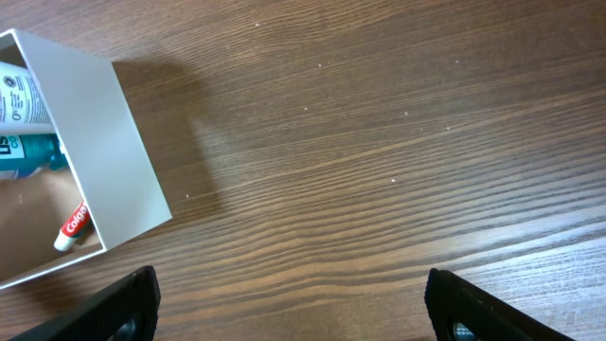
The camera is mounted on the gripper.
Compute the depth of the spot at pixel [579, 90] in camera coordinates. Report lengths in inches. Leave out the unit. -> 11.2
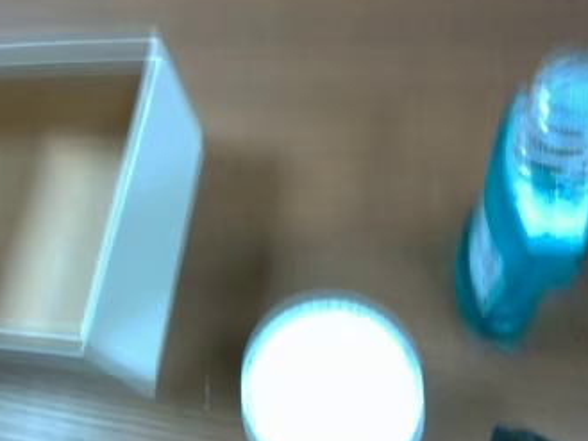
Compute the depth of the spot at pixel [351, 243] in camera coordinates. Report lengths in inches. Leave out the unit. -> 14.9
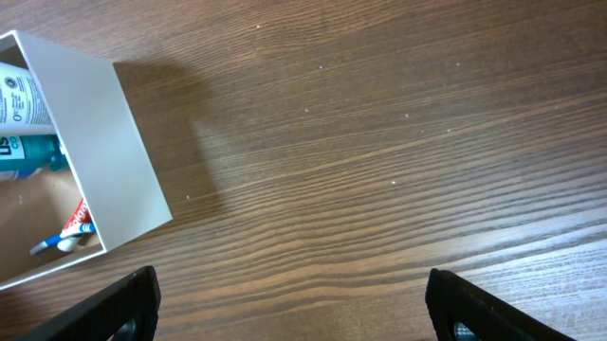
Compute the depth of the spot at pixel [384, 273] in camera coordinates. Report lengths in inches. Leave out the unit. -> 12.8
